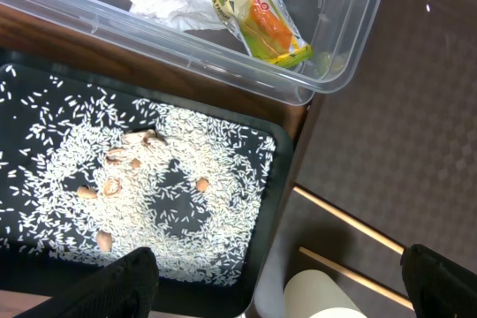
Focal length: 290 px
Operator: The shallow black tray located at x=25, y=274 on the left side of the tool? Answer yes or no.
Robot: yes
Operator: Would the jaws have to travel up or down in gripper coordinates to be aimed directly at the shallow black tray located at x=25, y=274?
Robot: down
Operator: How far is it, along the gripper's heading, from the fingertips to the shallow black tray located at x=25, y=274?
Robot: roughly 111 mm
